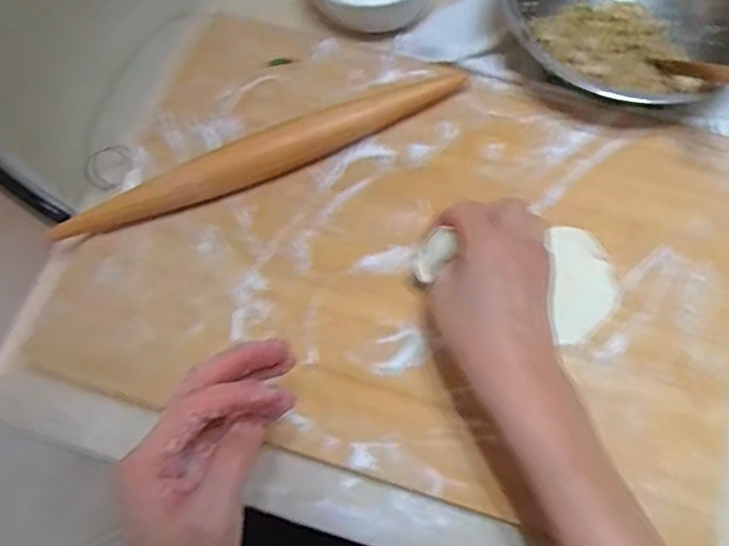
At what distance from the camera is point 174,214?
48.4 cm

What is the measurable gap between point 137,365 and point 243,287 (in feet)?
0.28

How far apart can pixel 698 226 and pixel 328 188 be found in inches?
10.81

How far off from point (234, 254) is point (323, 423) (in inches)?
5.44

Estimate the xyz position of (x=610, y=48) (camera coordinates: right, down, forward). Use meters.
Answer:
(0.198, -0.182, 0.478)

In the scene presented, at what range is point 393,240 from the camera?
458 mm

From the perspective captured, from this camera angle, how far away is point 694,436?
1.231 feet

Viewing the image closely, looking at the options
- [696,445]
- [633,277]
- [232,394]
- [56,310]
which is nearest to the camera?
[232,394]

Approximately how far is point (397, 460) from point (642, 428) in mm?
158

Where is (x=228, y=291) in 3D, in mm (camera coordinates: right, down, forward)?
(-93, 12, 458)

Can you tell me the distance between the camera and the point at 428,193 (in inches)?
18.33

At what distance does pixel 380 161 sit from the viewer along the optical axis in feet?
1.57

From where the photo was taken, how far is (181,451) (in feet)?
1.04

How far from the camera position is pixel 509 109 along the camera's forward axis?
476 mm

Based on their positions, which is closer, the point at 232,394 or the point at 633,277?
the point at 232,394

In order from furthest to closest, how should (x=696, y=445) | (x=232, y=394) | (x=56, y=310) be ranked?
1. (x=56, y=310)
2. (x=696, y=445)
3. (x=232, y=394)

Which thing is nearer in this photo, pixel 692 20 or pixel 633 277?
pixel 633 277

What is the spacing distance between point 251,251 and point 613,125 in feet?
0.94

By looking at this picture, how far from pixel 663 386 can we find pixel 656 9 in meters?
0.33

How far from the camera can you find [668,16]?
498mm

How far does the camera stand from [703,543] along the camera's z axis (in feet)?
1.16

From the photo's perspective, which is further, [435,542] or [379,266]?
[379,266]

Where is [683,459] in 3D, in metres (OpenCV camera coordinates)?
(0.200, 0.117, 0.371)
